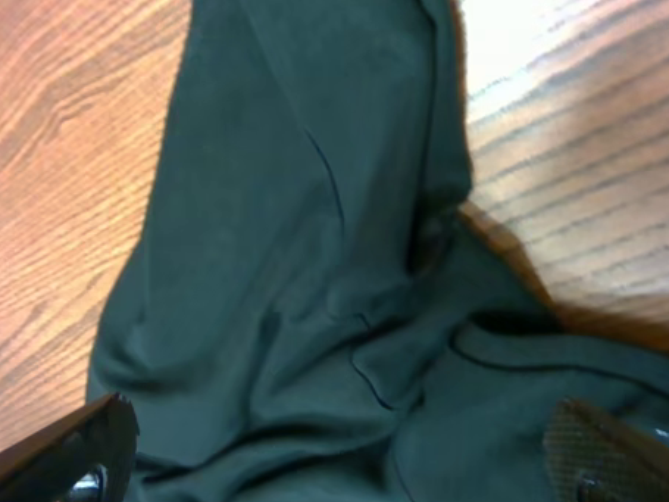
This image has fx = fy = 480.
how far till the fingertips are even with the garment seen at [341, 364]
Give it in millimeters. Digits only.
119

